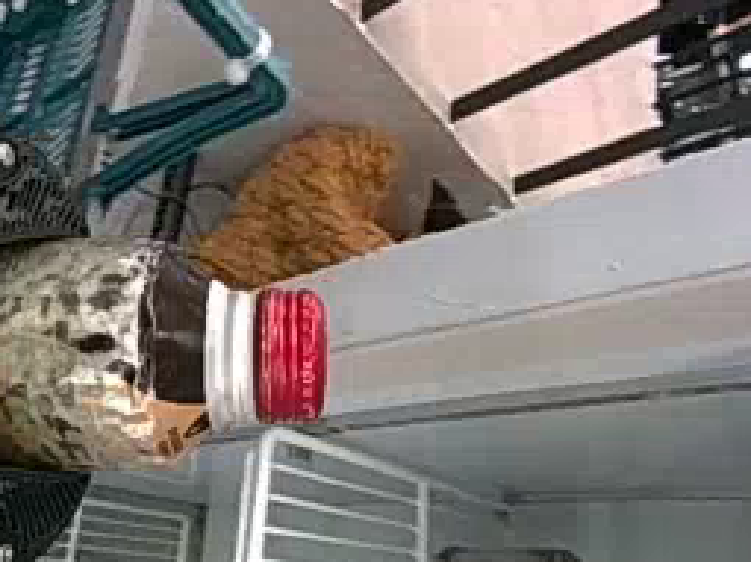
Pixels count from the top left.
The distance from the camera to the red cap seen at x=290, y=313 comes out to 157 millimeters.
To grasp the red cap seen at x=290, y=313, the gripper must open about 17 millimeters.
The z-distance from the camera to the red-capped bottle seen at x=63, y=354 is 136 millimeters.
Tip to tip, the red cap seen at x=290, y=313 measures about 32 millimeters.
